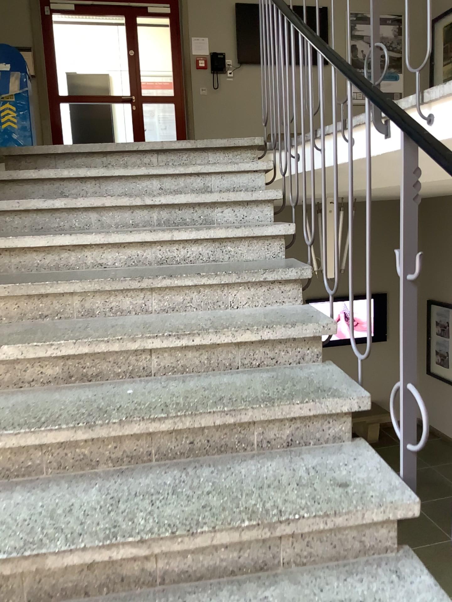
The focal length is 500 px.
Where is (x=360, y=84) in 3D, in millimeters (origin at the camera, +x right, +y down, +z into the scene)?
(428, -664, 1586)

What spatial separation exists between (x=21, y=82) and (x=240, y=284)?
3.67 m

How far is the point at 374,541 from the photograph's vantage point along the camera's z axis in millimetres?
1265

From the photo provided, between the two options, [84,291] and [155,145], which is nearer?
[84,291]

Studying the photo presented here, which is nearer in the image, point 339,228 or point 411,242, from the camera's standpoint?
point 411,242

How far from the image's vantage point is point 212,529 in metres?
1.19

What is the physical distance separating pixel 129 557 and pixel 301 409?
61cm

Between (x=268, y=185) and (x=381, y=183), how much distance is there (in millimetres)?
603

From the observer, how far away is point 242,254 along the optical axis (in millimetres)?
2223

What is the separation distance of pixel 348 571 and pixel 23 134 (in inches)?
178

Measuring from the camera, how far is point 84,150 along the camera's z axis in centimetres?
314

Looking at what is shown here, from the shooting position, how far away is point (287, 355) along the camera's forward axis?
1.77m

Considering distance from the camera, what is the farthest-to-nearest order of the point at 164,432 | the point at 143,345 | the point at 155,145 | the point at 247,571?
1. the point at 155,145
2. the point at 143,345
3. the point at 164,432
4. the point at 247,571

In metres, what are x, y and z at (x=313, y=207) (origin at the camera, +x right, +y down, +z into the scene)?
(0.37, -0.37, 2.12)

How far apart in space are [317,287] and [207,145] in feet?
4.58

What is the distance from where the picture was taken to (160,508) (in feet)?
4.13

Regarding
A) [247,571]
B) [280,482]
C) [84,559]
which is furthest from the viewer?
[280,482]

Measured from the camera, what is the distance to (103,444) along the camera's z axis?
1.44 meters

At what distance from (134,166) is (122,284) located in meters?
1.13

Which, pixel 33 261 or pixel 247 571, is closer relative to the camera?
pixel 247 571

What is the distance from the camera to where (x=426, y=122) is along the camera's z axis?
6.62 feet

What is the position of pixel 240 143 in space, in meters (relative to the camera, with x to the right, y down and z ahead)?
(0.09, -0.89, 2.97)

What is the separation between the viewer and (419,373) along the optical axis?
4.59ft
